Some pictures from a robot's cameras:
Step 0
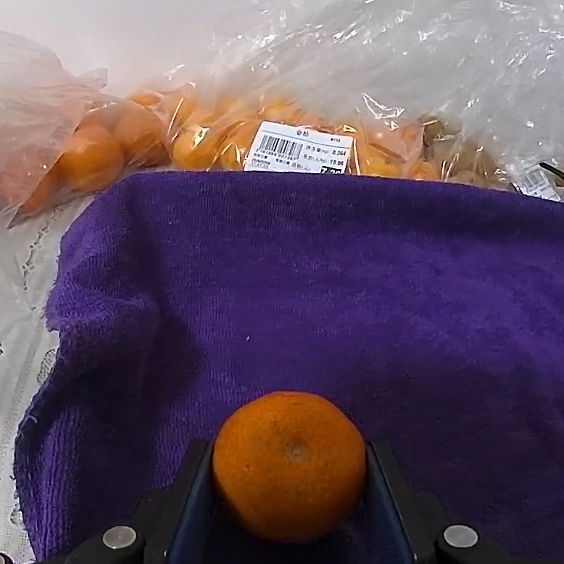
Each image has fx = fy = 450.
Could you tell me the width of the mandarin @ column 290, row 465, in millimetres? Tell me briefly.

Around 38 millimetres across.

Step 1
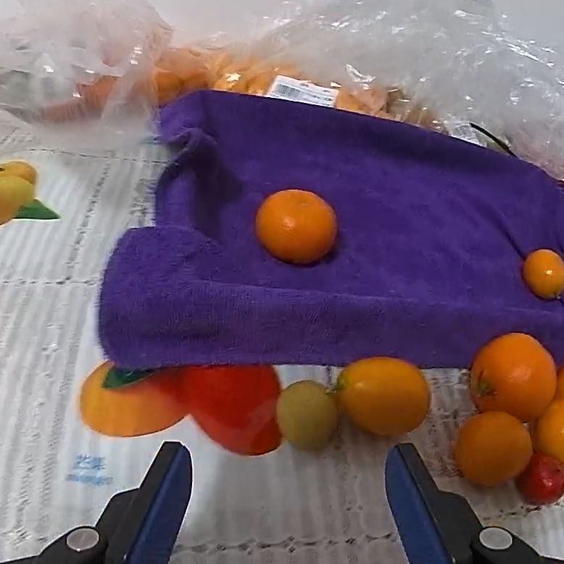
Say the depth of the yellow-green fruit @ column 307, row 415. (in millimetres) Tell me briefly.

161 millimetres from the camera.

